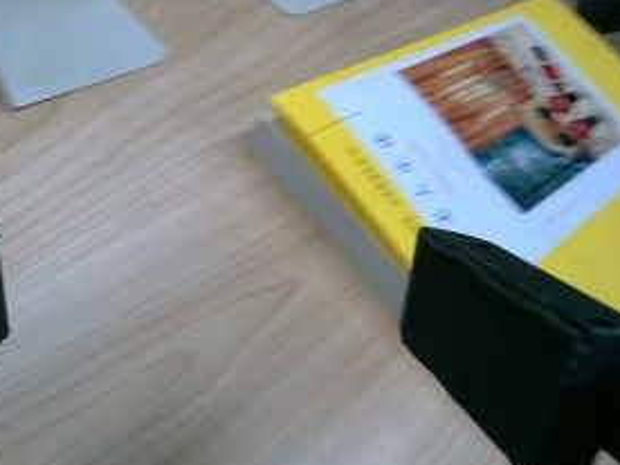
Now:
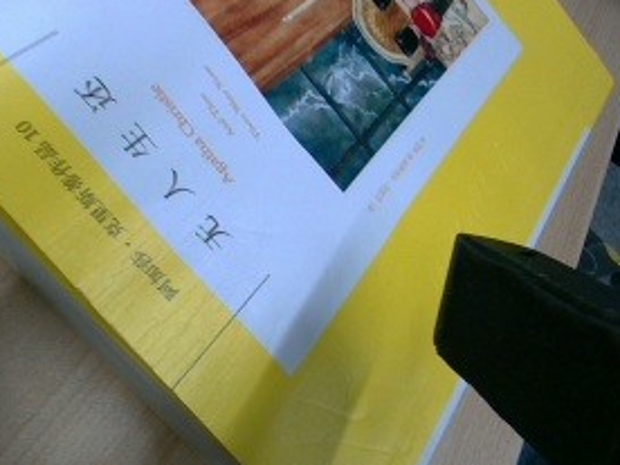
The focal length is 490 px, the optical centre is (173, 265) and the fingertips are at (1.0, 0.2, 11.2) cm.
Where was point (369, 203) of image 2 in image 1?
[541, 225]
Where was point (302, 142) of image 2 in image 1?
[498, 183]
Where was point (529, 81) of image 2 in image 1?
out of view
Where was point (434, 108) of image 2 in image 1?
[587, 181]
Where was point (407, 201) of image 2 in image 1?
[570, 230]
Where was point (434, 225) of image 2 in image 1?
[592, 248]
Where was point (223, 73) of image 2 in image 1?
[448, 141]
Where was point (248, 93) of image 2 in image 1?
[463, 153]
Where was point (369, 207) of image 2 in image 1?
[541, 227]
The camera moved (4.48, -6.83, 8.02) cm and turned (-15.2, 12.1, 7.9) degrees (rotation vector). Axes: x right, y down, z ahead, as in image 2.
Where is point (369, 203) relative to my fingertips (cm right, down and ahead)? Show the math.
Match in image 1: (541, 225)
Lens distortion: small
With the camera's turn undone = (541, 225) rotated by (15.2, -12.1, -7.9) degrees = (401, 60)
Parallax in y = 60 - 203 = -143 px
Pixels from centre = 60 - 265 = -205 px
Depth = (focal length * move down - pixels from centre * move ahead) / parallax = (490 * (-6.83) - (-205) * 8.02) / (-143) = (-3346.7 - (-1644.1)) / (-143) = -1702.6 / (-143) = 11.9 cm
Right of the camera = (x - centre x) * depth / focal length = (369 - 173) * 11.9 / 490 = 4.8 cm
Down from the camera = (y - centre y) * depth / focal length = (203 - 265) * 11.9 / 490 = -1.5 cm
Offset = (right, down, depth) - fingertips = (4.8, -1.5, 11.9) - (1.0, 0.2, 11.2) = (3.8, -1.7, 0.7) cm
Between the fingers? maybe
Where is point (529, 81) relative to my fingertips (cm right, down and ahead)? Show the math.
Match in image 1: out of view, so can't triangulate
Estimated depth ≈ 17.5 cm
Right of the camera ≈ 12.9 cm
Down from the camera ≈ -6.6 cm
Offset = (right, down, depth) - fingertips = (12.9, -6.6, 17.5) - (1.0, 0.2, 11.2) = (11.9, -6.8, 6.3) cm
Between the fingers? no
